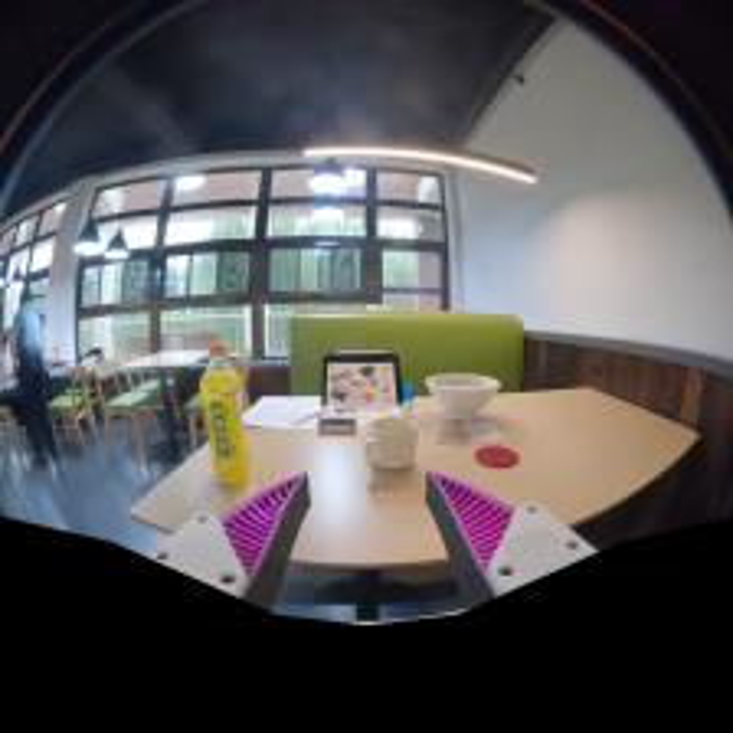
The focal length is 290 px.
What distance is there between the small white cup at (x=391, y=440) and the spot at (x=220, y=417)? About 0.3 metres apart.
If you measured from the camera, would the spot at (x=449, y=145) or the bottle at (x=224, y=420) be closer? That would be the bottle at (x=224, y=420).
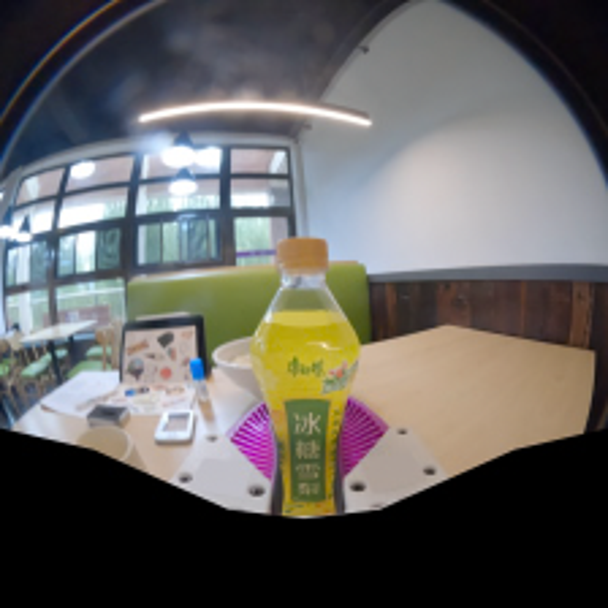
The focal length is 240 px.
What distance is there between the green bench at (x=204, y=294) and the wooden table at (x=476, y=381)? About 1.1 metres apart.
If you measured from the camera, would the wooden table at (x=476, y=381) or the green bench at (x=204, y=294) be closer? That would be the wooden table.
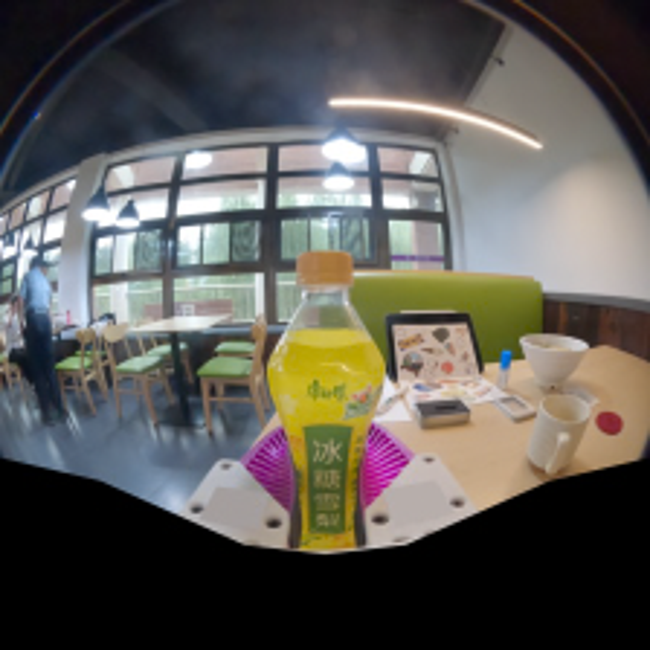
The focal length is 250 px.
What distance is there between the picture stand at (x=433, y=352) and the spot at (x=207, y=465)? About 1.5 metres apart.
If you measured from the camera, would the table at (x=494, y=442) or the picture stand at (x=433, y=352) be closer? That would be the table.
